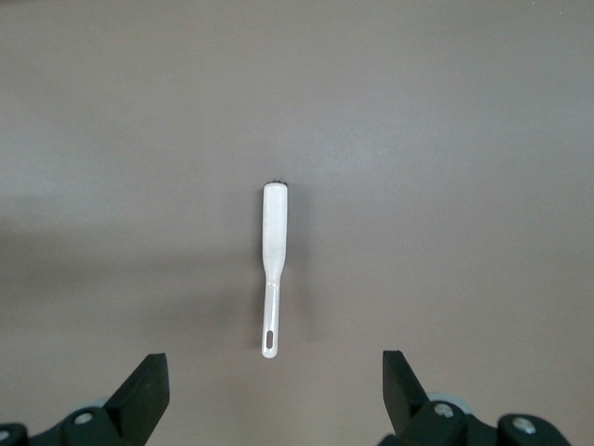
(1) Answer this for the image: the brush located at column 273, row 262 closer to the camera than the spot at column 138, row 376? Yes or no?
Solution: no
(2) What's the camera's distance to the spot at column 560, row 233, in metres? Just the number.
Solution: 0.627
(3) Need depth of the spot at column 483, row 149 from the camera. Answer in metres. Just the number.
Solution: 0.616
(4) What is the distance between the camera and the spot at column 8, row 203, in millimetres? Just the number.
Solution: 624
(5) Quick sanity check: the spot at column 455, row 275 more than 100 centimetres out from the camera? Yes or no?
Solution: no
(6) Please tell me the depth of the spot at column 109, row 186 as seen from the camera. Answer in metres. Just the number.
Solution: 0.625
